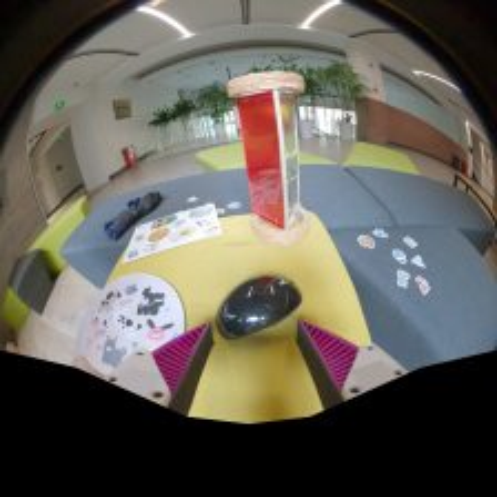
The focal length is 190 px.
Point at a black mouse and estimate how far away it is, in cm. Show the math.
Position in the image: (260, 302)
Edges: (219, 323), (294, 285)
Apparent size = sqrt((294 - 219)^2 + (323 - 285)^2) = 84 px
Physical size ≈ 9.2 cm
Distance from the camera = focal length * physical size / apparent size = 190 * 9.2 / 84 = 20.8 cm
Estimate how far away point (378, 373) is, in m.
0.06
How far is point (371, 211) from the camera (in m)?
0.45
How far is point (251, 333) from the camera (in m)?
0.20
